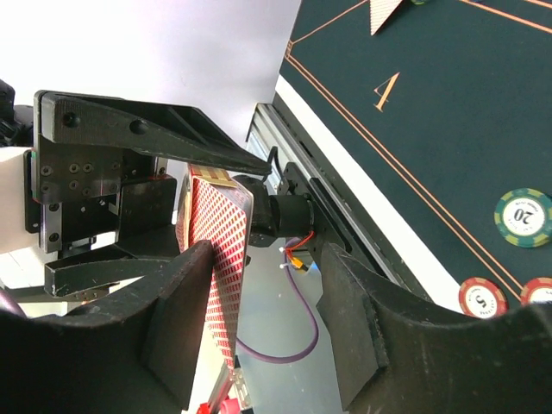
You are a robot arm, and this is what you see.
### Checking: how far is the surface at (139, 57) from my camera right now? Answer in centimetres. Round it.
I'd say 55 centimetres.

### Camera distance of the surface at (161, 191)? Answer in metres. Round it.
The depth is 0.25 metres.

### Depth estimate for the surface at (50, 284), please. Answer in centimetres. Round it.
The surface at (50, 284) sits about 20 centimetres away.

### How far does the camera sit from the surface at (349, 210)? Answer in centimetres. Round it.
I'd estimate 44 centimetres.

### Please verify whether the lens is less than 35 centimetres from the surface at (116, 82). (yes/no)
No.

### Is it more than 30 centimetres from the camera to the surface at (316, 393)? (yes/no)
Yes.

